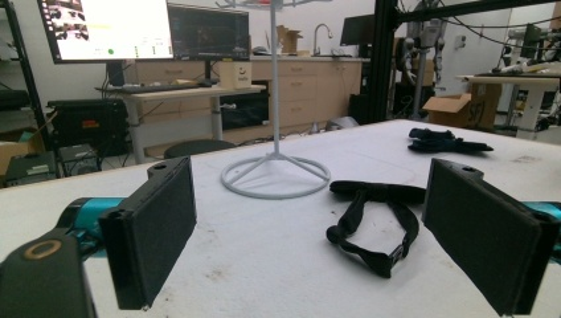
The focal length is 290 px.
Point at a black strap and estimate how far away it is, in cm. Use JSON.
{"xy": [380, 192], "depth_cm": 29.1}
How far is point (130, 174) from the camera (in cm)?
37.4
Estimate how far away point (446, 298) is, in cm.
17.5
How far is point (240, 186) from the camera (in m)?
0.337
